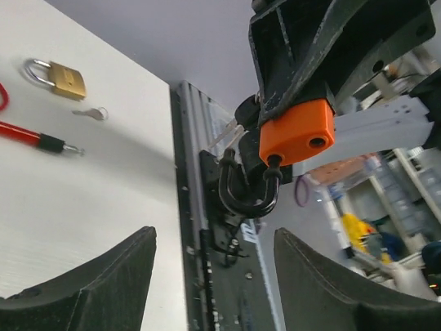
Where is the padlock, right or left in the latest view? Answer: left
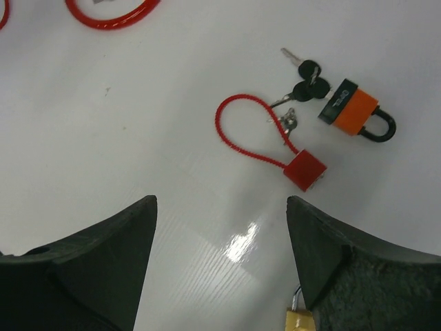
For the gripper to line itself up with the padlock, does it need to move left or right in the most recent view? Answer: right
